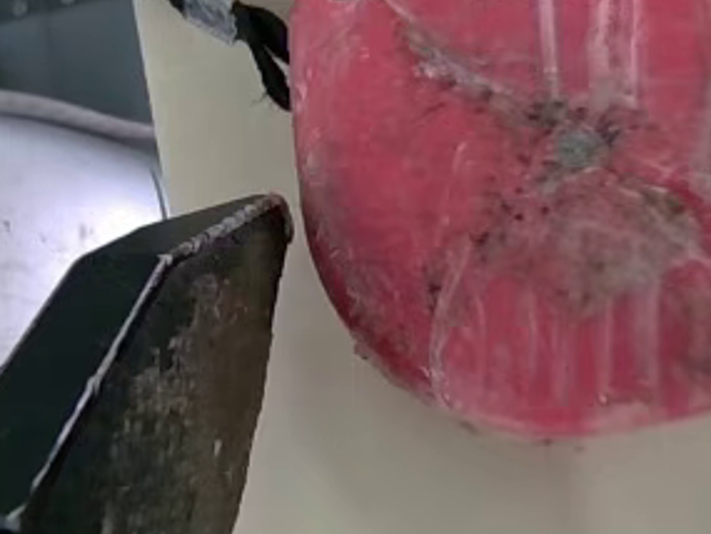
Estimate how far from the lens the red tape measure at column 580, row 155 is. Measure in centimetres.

The red tape measure at column 580, row 155 sits about 9.4 centimeters away.

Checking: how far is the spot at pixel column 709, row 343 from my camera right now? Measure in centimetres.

Around 9.0 centimeters.

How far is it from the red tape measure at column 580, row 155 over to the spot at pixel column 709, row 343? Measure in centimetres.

Around 2.2 centimeters, point to point.

